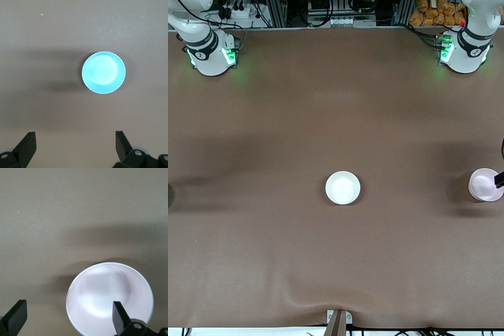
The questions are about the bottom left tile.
Which direction and how far sideways to align the fingertips with the pink bowl at x=108, y=299?
A: right 5.8 centimetres
B: left 5.8 centimetres
-> A
how far ahead along the gripper direction is the pink bowl at x=108, y=299
A: 7.5 centimetres
B: 3.7 centimetres
-> A
